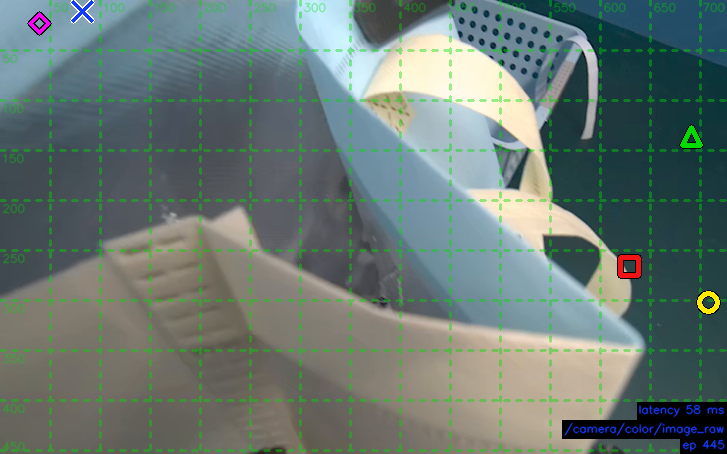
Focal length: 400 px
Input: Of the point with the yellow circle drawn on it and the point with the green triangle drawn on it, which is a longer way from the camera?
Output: point with the green triangle drawn on it
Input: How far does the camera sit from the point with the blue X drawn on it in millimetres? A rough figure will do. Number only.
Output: 77
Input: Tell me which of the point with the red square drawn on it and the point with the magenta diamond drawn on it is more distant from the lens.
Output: point with the red square drawn on it
